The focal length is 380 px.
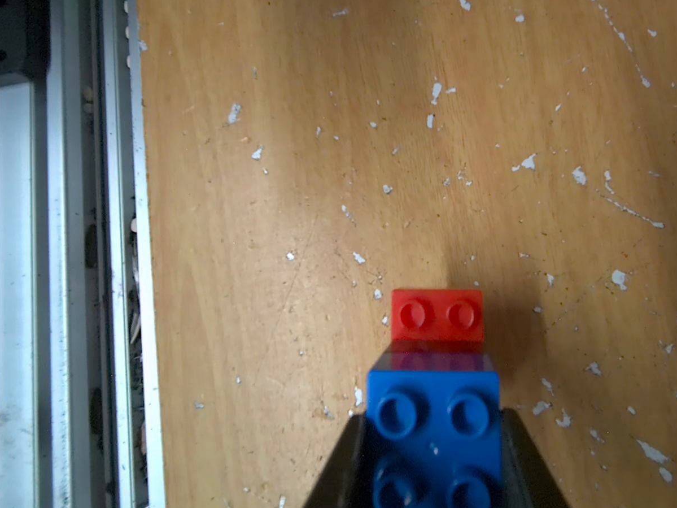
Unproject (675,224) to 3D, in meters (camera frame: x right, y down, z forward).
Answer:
(0.158, -0.012, 0.150)

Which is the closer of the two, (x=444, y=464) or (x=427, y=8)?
(x=444, y=464)

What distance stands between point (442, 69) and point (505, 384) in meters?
0.15

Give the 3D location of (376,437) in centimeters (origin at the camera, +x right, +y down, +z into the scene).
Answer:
(1.0, 3.9, 9.1)

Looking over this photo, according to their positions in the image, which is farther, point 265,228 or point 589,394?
point 265,228

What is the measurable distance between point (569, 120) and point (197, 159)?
195mm

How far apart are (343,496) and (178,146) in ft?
0.65

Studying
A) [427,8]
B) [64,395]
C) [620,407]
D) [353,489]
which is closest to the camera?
[353,489]

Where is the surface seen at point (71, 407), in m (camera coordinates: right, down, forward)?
(-0.131, 0.071, 0.236)

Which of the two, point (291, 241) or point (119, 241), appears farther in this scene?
point (119, 241)

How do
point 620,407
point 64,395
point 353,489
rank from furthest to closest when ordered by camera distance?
point 64,395
point 620,407
point 353,489

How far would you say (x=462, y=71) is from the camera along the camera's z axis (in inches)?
7.11

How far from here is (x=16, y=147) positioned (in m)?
0.25

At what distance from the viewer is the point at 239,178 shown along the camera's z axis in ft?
0.70

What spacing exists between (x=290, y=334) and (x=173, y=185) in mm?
98

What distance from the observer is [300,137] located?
20.4 cm

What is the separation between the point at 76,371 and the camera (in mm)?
239

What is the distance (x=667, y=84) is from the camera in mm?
151

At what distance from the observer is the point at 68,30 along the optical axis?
25.1 cm

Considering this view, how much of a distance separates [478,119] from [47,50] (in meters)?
0.25

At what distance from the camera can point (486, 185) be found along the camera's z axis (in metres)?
0.17

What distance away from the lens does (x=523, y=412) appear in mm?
168

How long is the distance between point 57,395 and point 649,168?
0.32 metres
